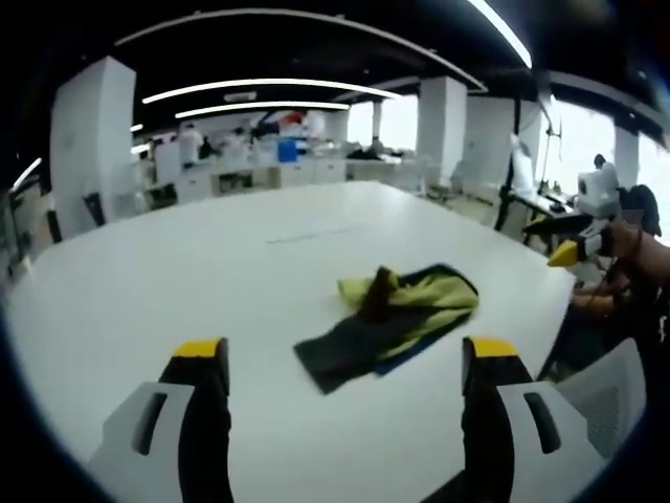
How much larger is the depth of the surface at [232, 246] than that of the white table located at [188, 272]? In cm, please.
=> 11.7 centimeters
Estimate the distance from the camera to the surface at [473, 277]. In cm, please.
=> 42.6 centimeters
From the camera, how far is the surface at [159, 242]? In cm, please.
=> 51.7 centimeters
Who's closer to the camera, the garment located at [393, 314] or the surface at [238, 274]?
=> the garment located at [393, 314]
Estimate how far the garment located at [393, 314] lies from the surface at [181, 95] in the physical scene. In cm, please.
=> 645.7 centimeters
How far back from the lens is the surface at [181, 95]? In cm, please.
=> 344.5 centimeters
